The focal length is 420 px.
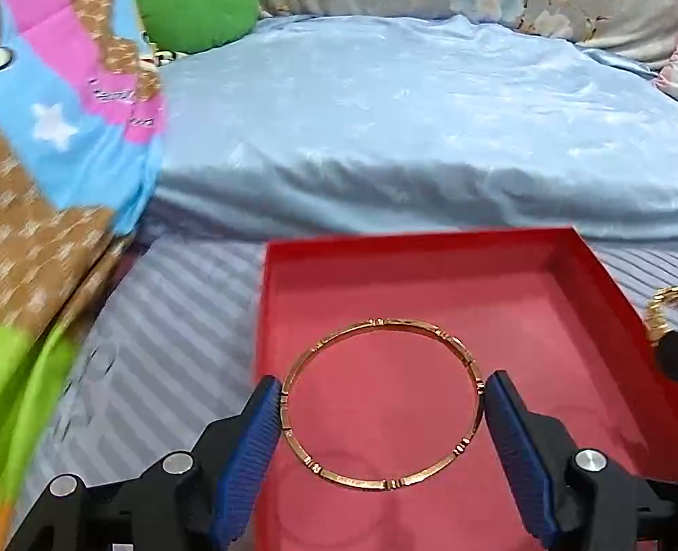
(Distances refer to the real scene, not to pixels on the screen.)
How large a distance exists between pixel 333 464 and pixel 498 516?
0.318 ft

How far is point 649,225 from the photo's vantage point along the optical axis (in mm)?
419

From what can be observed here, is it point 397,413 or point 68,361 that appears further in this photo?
point 68,361

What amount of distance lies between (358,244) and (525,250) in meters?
0.136

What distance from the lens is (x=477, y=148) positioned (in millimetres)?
432

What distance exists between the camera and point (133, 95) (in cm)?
47.4

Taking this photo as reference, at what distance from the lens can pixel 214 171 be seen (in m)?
0.413

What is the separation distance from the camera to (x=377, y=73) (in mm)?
634

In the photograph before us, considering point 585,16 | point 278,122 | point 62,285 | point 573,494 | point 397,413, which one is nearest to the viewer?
point 573,494

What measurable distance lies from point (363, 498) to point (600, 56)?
124.7 centimetres

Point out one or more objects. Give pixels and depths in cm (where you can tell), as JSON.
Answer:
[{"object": "thin rose-gold bangle", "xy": [374, 483]}, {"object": "light blue pillow", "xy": [449, 134], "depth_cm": 45.6}, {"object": "shallow red box", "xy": [619, 318], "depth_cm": 24.5}]

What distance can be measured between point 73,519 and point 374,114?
0.510 metres

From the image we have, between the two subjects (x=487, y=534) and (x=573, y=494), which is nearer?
(x=573, y=494)

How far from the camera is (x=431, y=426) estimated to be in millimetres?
234

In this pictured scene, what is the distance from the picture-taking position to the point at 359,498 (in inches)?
8.00

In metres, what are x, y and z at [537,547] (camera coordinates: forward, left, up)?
(0.171, -0.102, -0.147)

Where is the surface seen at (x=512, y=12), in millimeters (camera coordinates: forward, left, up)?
(931, -469, 741)

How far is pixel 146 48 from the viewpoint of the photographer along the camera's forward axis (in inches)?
24.39
